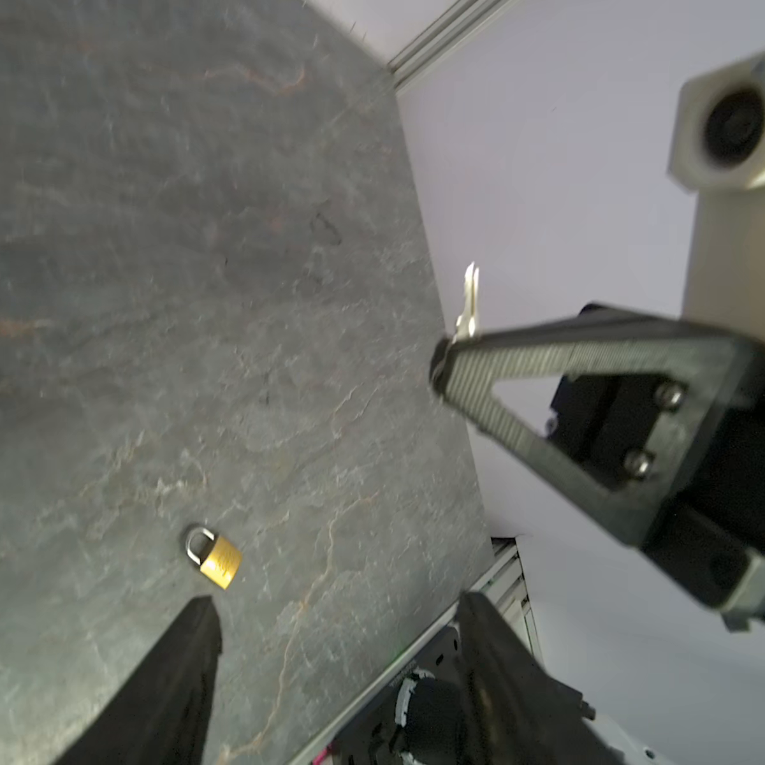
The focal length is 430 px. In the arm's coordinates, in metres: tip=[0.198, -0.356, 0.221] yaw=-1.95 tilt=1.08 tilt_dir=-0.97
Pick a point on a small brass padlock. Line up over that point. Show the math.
Small brass padlock: at (222, 561)
Going straight down, the gripper lands at: (38, 581)
Error right in the image ≈ 0.104 m
Error up in the image ≈ 0.006 m
Image right, in the arm's axes = (cos(yaw), sin(yaw)) = (cos(-1.95), sin(-1.95)) = (-0.370, -0.929)
Image up, in the arm's axes = (-sin(yaw), cos(yaw)) = (0.929, -0.370)
Move = error right · image right + error up · image up = 0.104 · (-0.370, -0.929) + 0.006 · (0.929, -0.370) = (-0.033, -0.099) m
New position = tip + move = (0.198, -0.356) + (-0.033, -0.099) = (0.165, -0.455) m
Length of the move = √((-0.033)² + (-0.099)²) = 0.104 m
Already lined up (within 0.02 m)? 0.104 ≥ 0.02, so no
